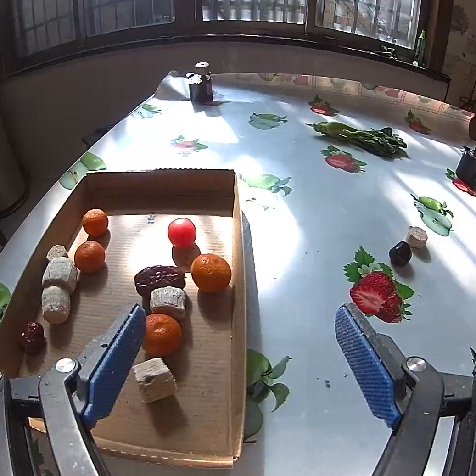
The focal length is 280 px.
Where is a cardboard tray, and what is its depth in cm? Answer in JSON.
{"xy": [195, 428], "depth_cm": 16.2}
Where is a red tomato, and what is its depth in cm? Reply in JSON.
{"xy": [182, 231], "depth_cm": 27.0}
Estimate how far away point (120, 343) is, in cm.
8.8
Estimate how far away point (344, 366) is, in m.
0.199
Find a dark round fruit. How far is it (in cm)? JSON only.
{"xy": [31, 337], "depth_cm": 18.3}
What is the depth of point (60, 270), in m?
0.221
